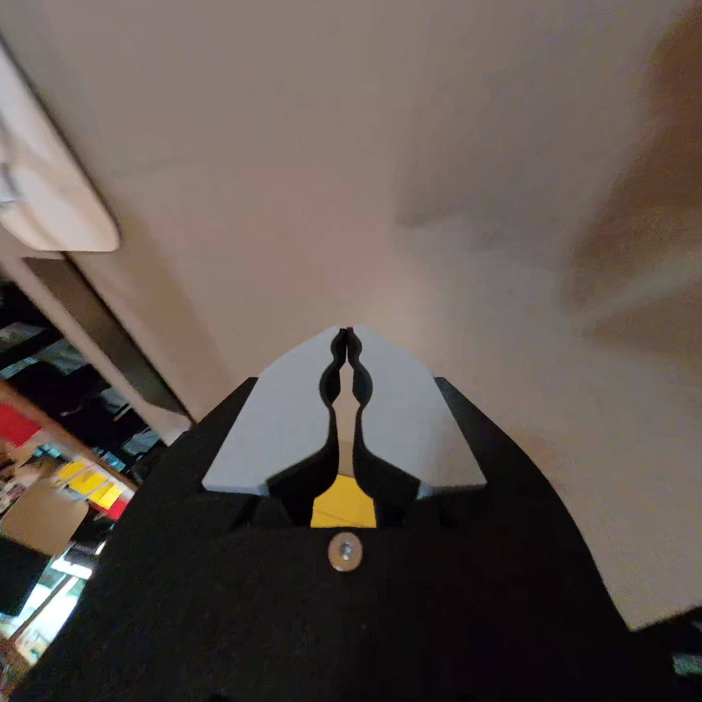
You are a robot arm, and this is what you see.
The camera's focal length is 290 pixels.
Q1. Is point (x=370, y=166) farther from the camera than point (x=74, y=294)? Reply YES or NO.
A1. NO

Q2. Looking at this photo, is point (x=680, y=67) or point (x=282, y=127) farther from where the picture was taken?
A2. point (x=282, y=127)

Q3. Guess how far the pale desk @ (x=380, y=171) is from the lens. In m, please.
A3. 0.139 m

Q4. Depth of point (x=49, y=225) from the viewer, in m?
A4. 0.261 m

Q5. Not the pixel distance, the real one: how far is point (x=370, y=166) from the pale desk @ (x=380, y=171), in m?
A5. 0.005 m

